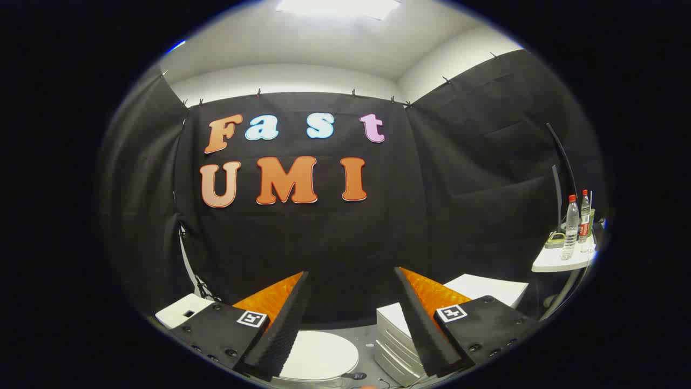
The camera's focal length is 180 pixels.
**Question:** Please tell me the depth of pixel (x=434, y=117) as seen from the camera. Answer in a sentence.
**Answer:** In camera coordinates, pixel (x=434, y=117) has a depth of 113.5 centimetres.

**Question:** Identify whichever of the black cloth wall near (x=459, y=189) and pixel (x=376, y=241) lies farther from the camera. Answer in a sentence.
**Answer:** Of the black cloth wall near (x=459, y=189) and pixel (x=376, y=241), the camera is farther from pixel (x=376, y=241).

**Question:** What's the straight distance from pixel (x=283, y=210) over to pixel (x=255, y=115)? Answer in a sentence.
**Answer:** The Euclidean distance from pixel (x=283, y=210) to pixel (x=255, y=115) measures 85.3 centimetres.

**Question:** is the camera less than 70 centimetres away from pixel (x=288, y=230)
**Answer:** No.

